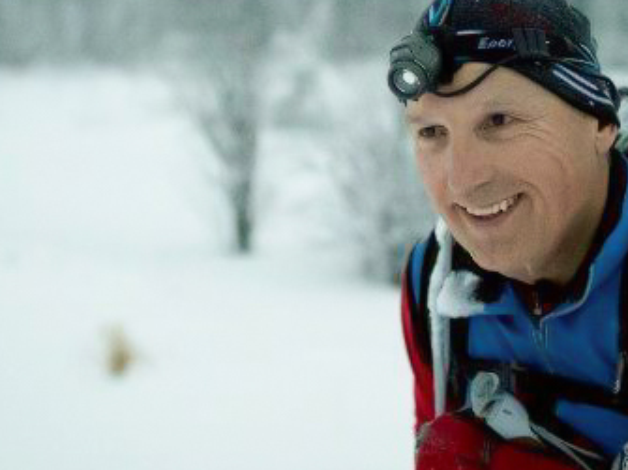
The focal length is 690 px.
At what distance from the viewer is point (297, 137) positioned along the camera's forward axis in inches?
661

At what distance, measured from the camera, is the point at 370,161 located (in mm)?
12963

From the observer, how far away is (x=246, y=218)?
15374mm

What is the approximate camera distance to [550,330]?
1.36 m

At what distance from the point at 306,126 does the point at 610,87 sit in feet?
55.0

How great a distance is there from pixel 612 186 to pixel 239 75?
14213 millimetres

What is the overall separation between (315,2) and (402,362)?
121 feet

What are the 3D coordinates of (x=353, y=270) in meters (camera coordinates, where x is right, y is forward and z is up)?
(0.82, 13.46, -0.62)

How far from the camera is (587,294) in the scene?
126cm

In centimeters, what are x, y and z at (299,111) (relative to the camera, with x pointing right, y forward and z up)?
(-32, 1810, 332)

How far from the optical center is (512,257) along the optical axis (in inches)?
50.9

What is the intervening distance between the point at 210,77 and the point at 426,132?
14.4 m

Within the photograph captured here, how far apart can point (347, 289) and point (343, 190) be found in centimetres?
214

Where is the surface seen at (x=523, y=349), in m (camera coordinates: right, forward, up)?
(0.44, 1.43, -0.23)

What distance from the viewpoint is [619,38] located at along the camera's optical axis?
2480 cm

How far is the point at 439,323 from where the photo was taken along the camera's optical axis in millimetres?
1521

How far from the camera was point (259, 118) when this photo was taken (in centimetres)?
1508
